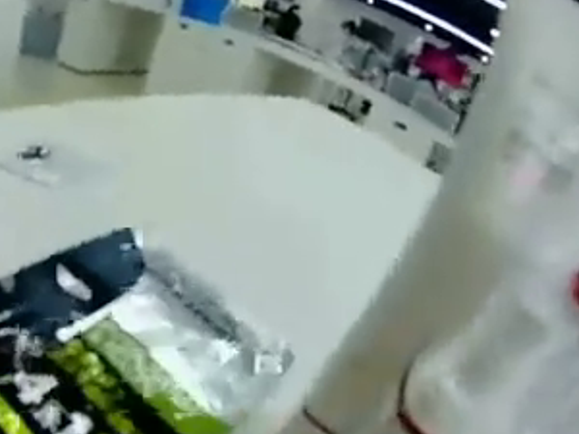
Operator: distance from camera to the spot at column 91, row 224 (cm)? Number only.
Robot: 30.9
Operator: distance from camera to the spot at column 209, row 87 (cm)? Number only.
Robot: 260.3
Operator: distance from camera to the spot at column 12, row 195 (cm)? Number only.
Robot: 31.8
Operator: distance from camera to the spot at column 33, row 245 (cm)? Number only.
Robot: 26.0
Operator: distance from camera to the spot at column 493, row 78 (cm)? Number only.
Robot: 9.1
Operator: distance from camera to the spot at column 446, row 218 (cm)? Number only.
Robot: 10.2
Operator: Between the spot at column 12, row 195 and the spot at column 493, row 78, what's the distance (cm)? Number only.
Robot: 38.4
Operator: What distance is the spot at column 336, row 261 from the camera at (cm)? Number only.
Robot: 36.5
